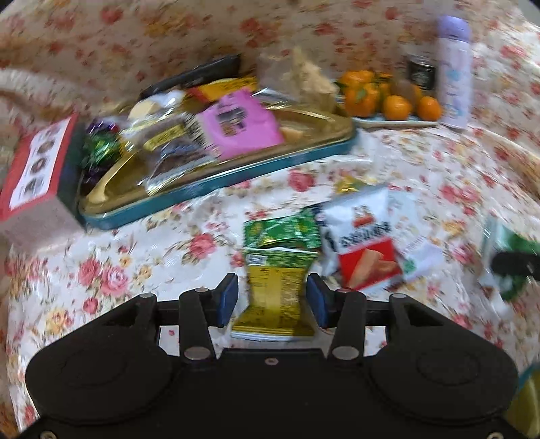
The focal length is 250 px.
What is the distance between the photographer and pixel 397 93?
29.2cm

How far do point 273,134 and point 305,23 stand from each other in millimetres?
196

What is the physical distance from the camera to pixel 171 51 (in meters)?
0.25

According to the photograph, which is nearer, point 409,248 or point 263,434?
point 263,434

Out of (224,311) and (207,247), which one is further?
(207,247)

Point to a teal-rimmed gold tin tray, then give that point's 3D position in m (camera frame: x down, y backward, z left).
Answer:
(236,176), at (-0.037, -0.210, 0.031)

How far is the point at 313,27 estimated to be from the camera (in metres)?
0.27

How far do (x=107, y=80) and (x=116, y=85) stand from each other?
0.053 feet

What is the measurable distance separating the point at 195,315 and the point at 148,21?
12.06 inches

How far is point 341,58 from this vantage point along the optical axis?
12.91 inches

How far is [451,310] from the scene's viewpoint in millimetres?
155

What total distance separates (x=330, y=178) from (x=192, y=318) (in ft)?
0.60

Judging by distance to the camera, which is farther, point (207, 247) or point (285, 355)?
point (207, 247)

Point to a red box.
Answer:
(34,165)

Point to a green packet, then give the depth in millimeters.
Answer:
[282,231], 169 millimeters

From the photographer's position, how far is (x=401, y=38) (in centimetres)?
28.9

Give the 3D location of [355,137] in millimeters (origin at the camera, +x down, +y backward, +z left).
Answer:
(-88, -246, -88)

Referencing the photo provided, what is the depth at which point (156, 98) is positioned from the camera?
0.805 feet

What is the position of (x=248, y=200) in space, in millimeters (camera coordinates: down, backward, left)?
(-16, -212, 21)

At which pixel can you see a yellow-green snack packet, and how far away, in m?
(275, 301), 0.142 m

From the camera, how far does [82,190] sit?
18.4 cm
